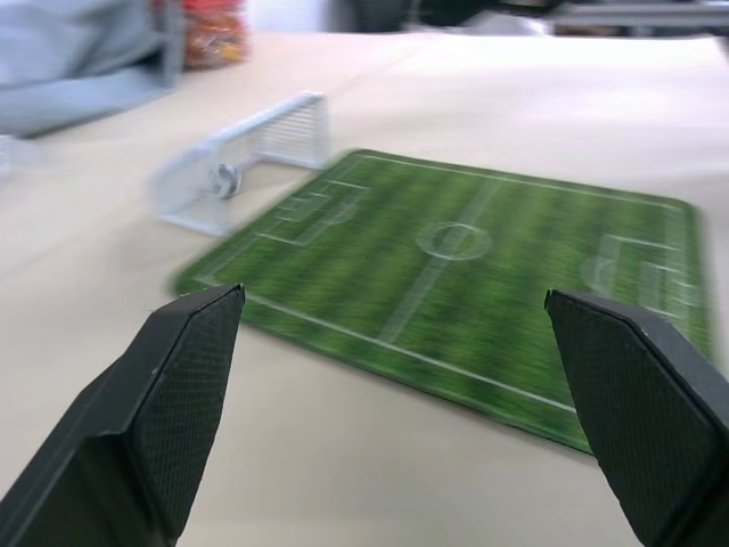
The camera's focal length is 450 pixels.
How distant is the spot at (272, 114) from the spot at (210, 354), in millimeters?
Roughly 231 millimeters in a straight line.

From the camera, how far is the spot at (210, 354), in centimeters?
That's 8.0 centimeters.

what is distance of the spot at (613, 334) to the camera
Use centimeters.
Its depth is about 7.7 centimeters.

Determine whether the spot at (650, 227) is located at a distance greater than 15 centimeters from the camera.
Yes

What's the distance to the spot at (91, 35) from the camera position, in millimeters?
It's 463 millimeters away.

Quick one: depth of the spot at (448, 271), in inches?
Approximately 8.7 inches.

